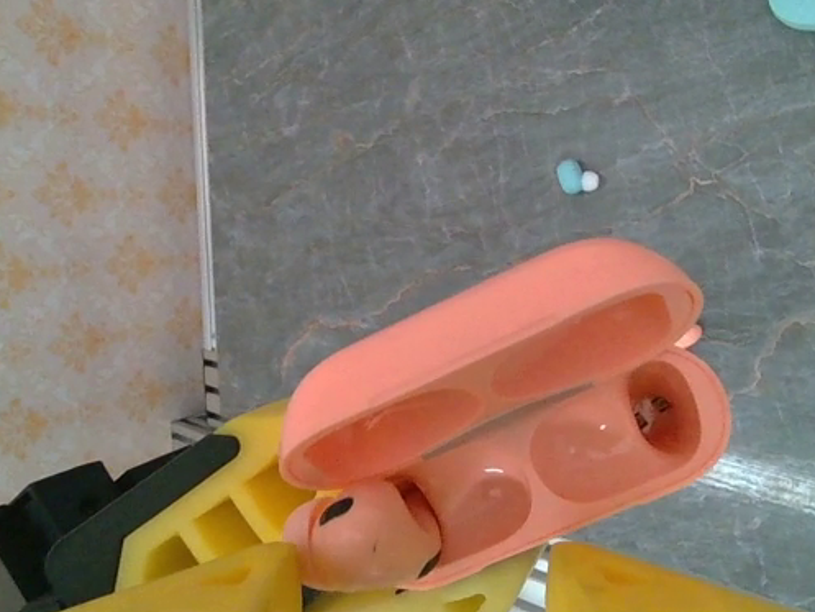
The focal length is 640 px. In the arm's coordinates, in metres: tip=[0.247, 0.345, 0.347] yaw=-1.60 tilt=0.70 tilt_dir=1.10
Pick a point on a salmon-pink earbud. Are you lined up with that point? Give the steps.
Salmon-pink earbud: pixel (373, 535)
Going straight down, the gripper lands at: (424, 570)
Gap right in the image ~ -0.004 m
Gap up in the image ~ 0.008 m
Image right, in the arm's axes = (cos(yaw), sin(yaw)) = (cos(-1.60), sin(-1.60)) = (-0.029, -1.000)
Image up, in the arm's axes = (-sin(yaw), cos(yaw)) = (1.000, -0.029)
Move = gap right * image right + gap up * image up = -0.004 * (-0.029, -1.000) + 0.008 * (1.000, -0.029) = (0.008, 0.004) m
Target = tip + move = (0.247, 0.345) + (0.008, 0.004) = (0.255, 0.349) m
Length of the move = sqrt(0.008**2 + 0.004**2) = 0.009 m
Lined up (within 0.02 m)? 0.009 < 0.02, so yes
